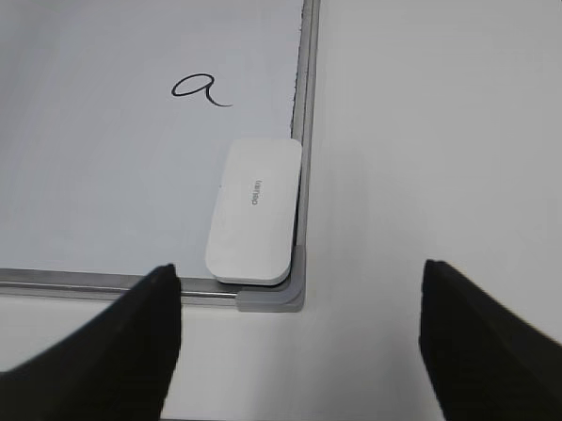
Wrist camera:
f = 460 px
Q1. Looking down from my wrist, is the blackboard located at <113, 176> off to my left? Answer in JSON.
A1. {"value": true}

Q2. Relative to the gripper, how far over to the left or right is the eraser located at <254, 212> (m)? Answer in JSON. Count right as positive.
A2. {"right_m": -0.030}

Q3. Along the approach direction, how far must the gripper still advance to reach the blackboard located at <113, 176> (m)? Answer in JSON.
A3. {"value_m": 0.283}

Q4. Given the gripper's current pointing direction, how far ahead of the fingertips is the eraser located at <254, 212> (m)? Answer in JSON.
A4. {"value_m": 0.212}

